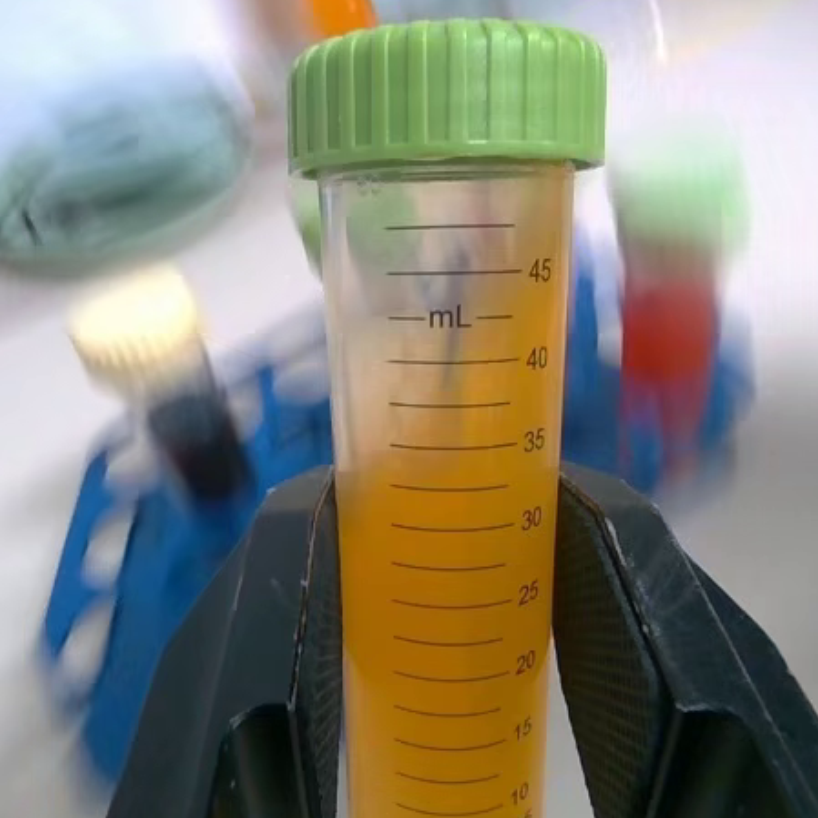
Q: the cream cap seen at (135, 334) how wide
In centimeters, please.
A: ~3.1 centimeters
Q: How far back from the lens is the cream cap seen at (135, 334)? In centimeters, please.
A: ~18.1 centimeters
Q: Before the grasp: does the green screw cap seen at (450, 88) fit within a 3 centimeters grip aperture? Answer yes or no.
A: yes
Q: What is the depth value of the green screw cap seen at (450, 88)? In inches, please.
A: ~2.6 inches
